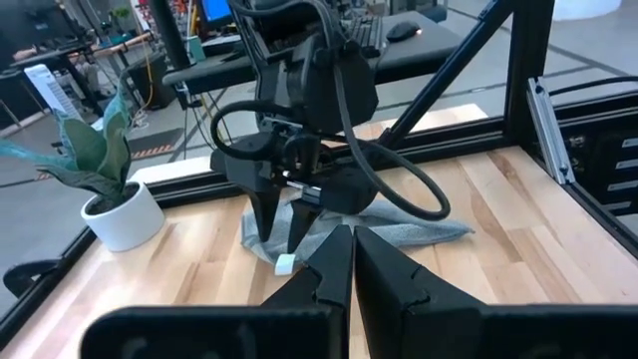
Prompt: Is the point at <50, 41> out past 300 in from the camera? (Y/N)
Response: N

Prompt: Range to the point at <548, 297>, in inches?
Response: Its depth is about 11.9 in.

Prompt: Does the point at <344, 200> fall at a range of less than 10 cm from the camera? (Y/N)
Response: N

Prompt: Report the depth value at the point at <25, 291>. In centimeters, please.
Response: It's 45.0 cm away.

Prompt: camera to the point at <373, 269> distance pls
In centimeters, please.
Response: Its depth is about 7.6 cm.

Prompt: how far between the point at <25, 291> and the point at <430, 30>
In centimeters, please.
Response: 99.6 cm

